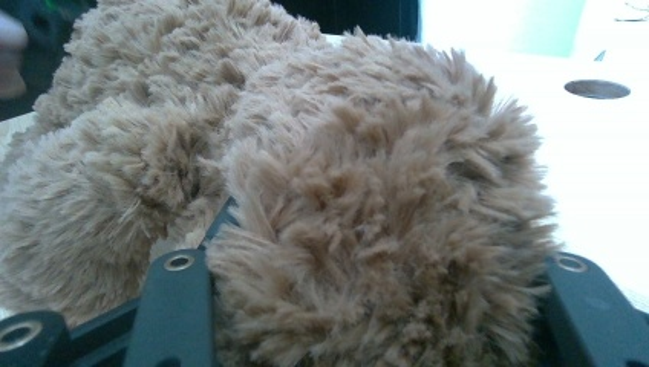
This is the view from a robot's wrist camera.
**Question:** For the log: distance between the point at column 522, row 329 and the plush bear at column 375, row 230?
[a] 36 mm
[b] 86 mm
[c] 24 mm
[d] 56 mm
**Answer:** a

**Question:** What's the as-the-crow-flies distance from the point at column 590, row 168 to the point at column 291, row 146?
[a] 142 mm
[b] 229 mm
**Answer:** b

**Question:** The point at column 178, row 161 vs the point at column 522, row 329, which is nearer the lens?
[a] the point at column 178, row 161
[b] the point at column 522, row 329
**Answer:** b

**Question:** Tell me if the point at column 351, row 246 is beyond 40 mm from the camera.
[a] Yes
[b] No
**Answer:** a

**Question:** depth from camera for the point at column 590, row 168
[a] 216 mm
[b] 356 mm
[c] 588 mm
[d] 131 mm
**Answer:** a

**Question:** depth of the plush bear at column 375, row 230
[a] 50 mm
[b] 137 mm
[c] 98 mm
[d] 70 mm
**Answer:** d

